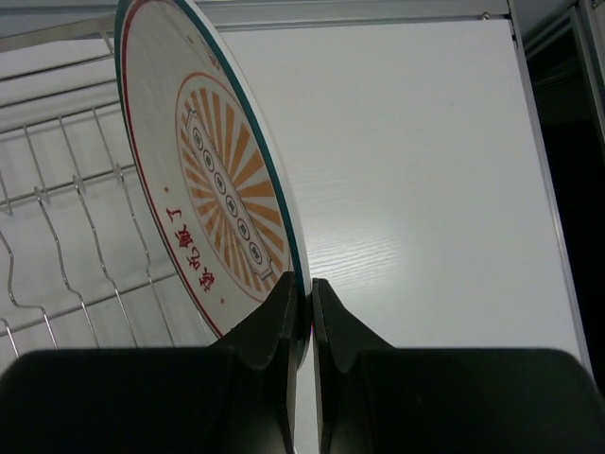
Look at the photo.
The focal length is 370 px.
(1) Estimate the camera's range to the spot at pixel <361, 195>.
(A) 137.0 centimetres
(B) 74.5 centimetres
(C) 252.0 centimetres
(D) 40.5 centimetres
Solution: (D) 40.5 centimetres
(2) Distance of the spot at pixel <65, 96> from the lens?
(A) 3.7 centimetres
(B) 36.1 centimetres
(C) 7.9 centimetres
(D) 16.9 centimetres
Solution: (B) 36.1 centimetres
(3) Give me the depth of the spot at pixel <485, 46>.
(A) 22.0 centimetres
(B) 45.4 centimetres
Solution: (B) 45.4 centimetres
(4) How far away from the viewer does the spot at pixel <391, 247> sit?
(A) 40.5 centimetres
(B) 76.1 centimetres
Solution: (A) 40.5 centimetres
